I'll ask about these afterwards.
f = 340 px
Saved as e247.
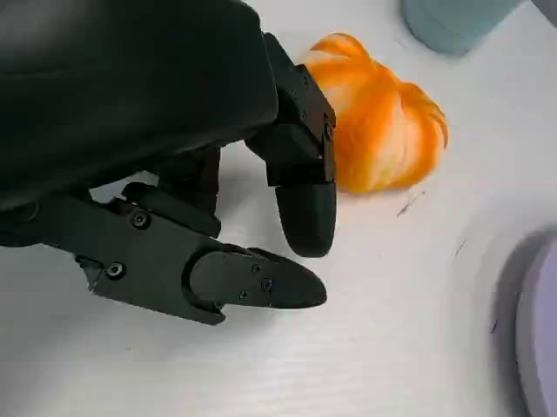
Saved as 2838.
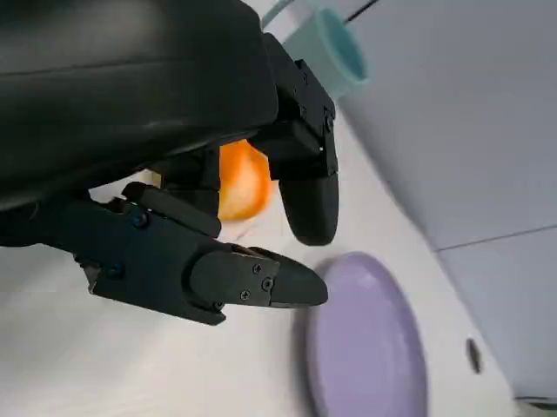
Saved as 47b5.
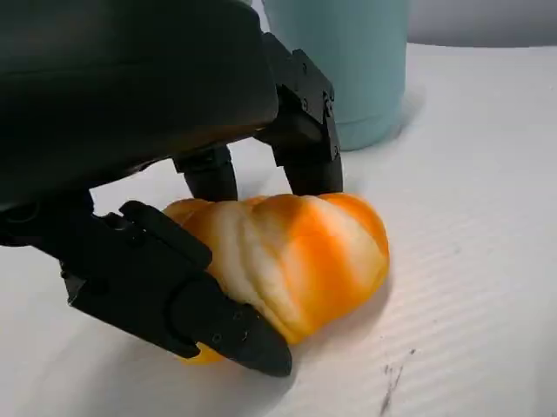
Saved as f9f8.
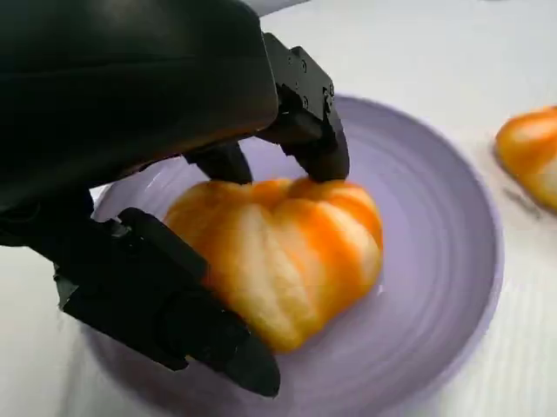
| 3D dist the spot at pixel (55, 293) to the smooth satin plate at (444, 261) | 19.4 centimeters |
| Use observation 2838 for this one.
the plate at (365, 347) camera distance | 34.1 centimeters |
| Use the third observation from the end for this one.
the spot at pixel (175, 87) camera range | 6.4 centimeters |
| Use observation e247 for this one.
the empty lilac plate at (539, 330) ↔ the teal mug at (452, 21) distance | 20.5 centimeters |
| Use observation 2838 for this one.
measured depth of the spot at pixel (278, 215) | 30.6 centimeters |
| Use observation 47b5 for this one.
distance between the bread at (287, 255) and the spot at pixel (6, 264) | 18.8 centimeters |
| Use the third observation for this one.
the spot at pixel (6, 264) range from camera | 20.0 centimeters |
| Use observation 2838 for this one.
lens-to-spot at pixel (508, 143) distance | 44.0 centimeters |
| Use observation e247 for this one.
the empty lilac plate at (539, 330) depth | 19.7 centimeters |
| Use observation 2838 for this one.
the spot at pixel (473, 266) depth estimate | 56.0 centimeters |
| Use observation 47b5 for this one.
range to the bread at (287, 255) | 11.3 centimeters |
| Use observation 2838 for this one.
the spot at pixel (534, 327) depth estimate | 56.7 centimeters |
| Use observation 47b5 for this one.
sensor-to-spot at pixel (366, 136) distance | 20.4 centimeters |
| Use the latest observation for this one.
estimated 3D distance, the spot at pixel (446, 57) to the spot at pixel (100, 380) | 31.3 centimeters |
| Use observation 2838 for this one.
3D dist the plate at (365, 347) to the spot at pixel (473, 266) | 32.1 centimeters |
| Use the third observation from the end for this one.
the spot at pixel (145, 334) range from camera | 19.3 centimeters |
